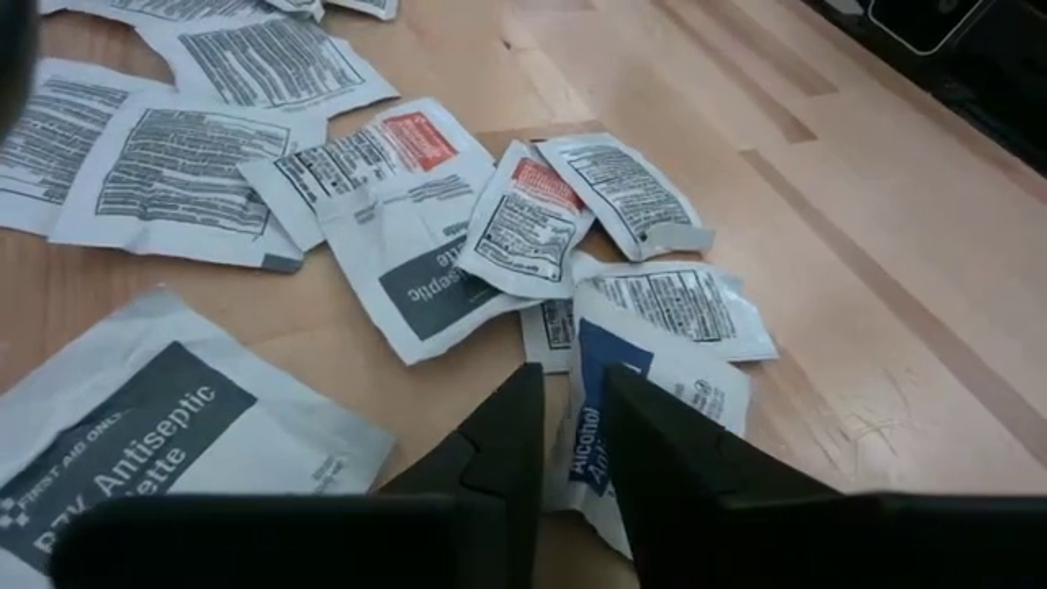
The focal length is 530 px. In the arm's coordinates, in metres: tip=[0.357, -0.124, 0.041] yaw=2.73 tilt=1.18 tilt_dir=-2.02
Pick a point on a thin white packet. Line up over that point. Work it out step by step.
Thin white packet: at (532, 218)
Spot straight below the gripper: (575, 394)
Offset right in the image ≈ -0.010 m
Offset up in the image ≈ 0.048 m
Image right, in the arm's axes = (cos(yaw), sin(yaw)) = (cos(2.73), sin(2.73)) = (-0.916, 0.400)
Image up, in the arm's axes = (-sin(yaw), cos(yaw)) = (-0.400, -0.916)
Move = offset right × image right + offset up × image up = -0.010 × (-0.916, 0.400) + 0.048 × (-0.400, -0.916) = (-0.010, -0.048) m
New position = tip + move = (0.357, -0.124) + (-0.010, -0.048) = (0.347, -0.172) m
Distance to move = √((-0.010)² + (-0.048)²) = 0.049 m
Lined up to begin with (within 0.02 m)? 0.049 ≥ 0.02, so no
